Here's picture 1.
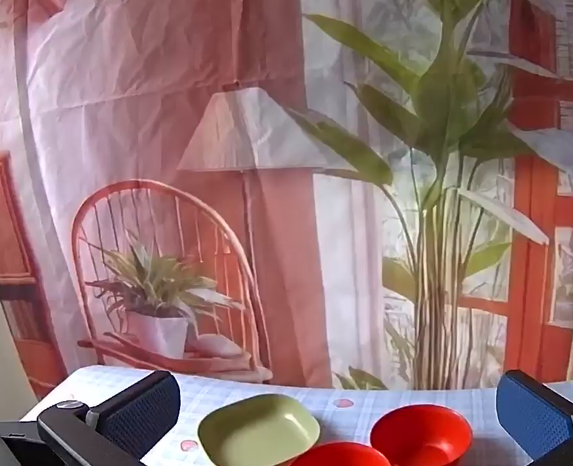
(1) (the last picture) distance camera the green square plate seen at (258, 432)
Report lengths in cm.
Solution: 63.6
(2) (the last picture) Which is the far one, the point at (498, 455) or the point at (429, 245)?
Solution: point at (429, 245)
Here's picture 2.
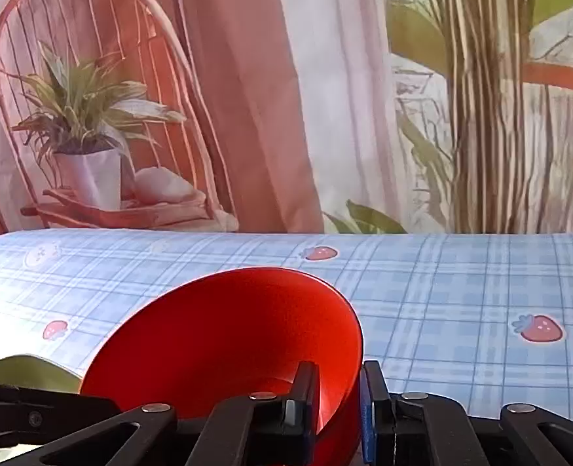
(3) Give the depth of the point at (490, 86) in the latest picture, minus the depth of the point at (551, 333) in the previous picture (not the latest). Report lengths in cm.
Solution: -27.0
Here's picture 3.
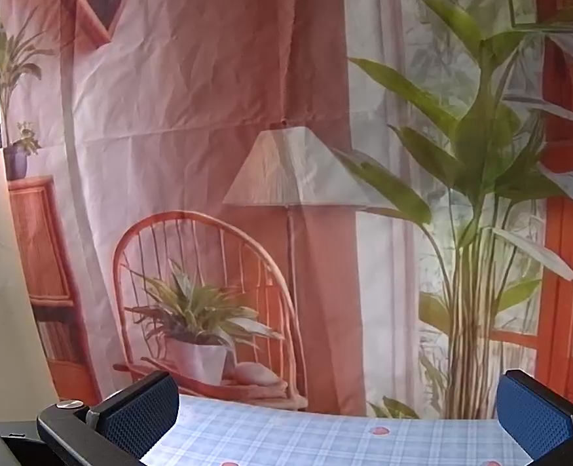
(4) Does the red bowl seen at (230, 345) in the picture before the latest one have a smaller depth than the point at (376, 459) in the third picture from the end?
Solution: yes
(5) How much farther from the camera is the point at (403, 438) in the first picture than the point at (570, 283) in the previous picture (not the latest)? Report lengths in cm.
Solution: 26.9
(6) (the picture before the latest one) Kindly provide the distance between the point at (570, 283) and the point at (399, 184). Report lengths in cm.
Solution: 21.5
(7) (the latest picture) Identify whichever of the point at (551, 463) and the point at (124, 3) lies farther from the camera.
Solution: point at (124, 3)
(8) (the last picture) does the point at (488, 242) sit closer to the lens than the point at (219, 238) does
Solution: yes
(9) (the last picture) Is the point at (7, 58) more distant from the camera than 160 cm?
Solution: no
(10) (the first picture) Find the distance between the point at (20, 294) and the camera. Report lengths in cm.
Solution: 106.0
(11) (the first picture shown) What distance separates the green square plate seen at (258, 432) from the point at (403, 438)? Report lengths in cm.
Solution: 20.0
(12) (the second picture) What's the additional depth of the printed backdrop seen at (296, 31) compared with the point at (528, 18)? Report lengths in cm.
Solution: 10.1
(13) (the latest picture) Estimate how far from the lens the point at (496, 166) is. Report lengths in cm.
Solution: 65.2
